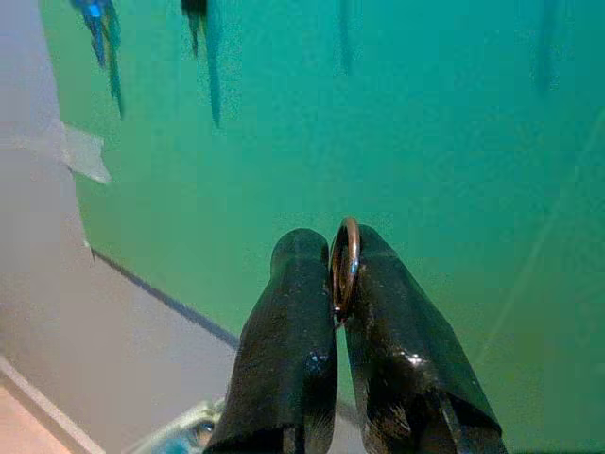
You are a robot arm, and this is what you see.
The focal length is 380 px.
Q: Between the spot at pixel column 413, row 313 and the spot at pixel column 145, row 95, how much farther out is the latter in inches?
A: 8.5
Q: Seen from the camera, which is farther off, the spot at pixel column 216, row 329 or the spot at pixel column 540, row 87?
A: spot at pixel column 216, row 329
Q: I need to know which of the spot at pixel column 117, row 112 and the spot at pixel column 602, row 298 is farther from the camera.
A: spot at pixel column 117, row 112
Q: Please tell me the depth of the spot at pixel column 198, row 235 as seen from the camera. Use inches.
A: 11.8
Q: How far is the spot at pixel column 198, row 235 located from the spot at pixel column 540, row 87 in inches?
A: 9.4
